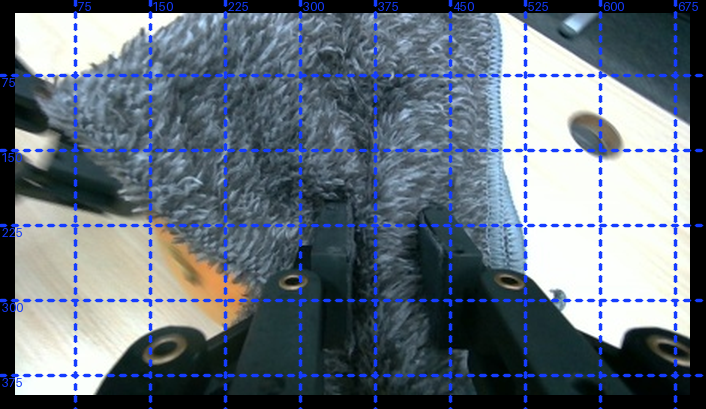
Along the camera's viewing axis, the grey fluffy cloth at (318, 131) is 0.093 m out.
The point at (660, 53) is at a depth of 1.371 m.
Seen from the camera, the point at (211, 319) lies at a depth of 0.203 m.
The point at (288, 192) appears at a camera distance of 0.091 m.
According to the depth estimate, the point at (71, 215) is 0.217 m from the camera.
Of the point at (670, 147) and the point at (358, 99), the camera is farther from the point at (670, 147).
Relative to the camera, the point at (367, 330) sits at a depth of 0.082 m.
